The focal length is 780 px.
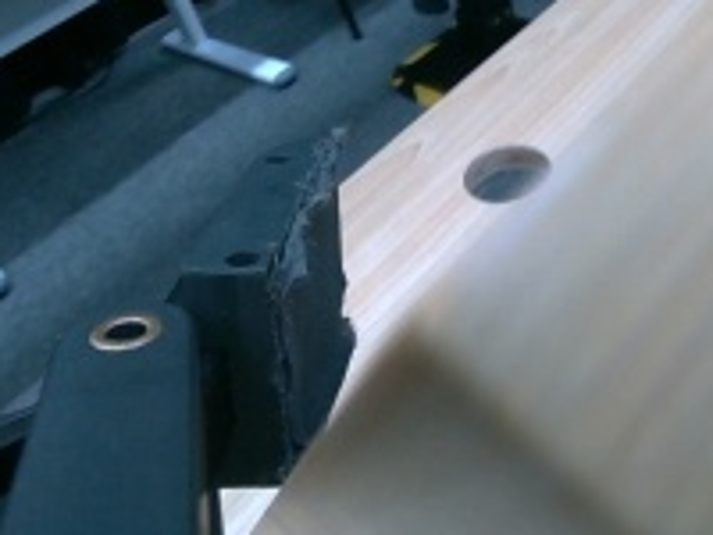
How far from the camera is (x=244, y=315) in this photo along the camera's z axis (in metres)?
0.087

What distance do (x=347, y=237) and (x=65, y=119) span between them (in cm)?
180.9

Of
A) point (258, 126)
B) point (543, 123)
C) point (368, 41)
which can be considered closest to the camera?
point (543, 123)

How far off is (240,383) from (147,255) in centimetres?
153.0

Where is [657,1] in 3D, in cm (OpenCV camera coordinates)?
(21.2, -18.8, 51.4)

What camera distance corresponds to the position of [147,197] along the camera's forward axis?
1706 mm

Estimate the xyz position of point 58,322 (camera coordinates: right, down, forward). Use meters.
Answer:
(-0.537, 0.098, 1.501)

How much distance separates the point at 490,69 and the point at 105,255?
1244 millimetres

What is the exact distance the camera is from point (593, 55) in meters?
0.490

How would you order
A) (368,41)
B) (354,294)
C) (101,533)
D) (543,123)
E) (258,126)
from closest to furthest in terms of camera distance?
(101,533) < (354,294) < (543,123) < (258,126) < (368,41)

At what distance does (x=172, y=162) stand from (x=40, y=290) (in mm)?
394

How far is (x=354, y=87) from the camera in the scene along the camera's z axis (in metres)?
1.802

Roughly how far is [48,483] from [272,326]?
3.0 cm

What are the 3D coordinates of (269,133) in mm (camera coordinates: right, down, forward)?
(-190, -302, 1759)

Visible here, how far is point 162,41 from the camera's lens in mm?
2198

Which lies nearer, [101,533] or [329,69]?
[101,533]

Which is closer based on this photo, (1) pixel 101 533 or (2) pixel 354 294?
(1) pixel 101 533

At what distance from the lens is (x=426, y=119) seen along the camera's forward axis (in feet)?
1.606

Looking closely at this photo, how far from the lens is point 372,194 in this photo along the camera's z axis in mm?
453

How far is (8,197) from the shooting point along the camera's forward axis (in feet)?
6.078

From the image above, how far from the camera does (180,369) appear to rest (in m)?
0.077
